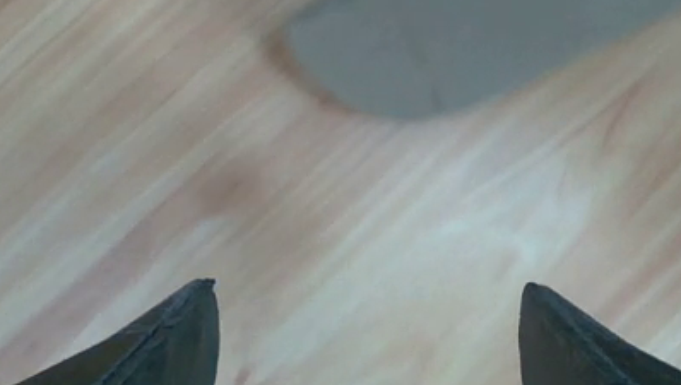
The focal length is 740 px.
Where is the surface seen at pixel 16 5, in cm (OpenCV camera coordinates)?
(-10.5, -6.0, 24.5)

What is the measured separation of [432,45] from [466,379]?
0.419ft

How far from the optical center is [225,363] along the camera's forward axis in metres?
0.271

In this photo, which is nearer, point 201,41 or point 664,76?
point 201,41

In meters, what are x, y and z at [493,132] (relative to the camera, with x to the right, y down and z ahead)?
(0.057, -0.022, 0.272)

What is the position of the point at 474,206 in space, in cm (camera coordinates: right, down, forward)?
(5.0, 0.5, 27.5)

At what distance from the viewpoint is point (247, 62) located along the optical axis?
0.844ft

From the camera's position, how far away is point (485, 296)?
281mm

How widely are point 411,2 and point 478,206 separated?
0.078 m

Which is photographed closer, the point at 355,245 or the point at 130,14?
the point at 130,14

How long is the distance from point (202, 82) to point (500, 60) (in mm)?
106

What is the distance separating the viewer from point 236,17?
255 millimetres

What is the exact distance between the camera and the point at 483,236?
0.277 m

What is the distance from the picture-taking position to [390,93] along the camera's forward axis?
0.865 ft

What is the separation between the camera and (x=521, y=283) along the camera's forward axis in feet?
0.924

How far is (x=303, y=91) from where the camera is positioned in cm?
26.1

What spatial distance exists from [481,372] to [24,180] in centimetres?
18.0

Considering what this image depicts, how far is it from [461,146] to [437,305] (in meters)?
0.061

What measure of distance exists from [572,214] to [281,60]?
0.407 feet

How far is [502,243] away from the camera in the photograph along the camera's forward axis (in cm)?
27.8

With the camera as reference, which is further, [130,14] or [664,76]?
[664,76]
